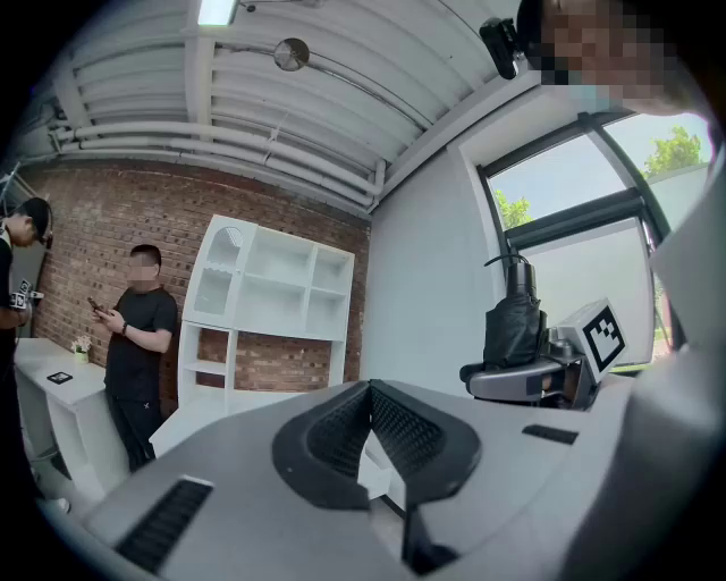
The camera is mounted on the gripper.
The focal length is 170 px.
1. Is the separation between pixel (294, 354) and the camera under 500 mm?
no
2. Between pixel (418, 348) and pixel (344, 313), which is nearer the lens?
pixel (418, 348)
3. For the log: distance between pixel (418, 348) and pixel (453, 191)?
~1054 mm
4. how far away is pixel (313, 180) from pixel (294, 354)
~1429 mm
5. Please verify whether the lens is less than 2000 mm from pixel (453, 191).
yes
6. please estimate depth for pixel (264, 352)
~1110 mm
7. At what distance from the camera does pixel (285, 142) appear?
~1193 mm
